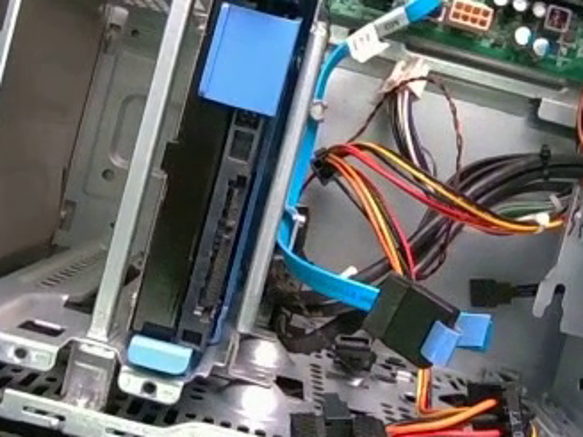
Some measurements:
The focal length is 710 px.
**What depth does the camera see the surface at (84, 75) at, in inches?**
12.9 in

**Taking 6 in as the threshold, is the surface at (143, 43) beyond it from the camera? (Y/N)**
Y

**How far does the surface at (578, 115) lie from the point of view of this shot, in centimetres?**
31.6 cm

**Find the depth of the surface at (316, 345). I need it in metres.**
0.291 m

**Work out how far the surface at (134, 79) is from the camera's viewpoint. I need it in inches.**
13.5 in

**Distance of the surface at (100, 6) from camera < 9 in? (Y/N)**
N

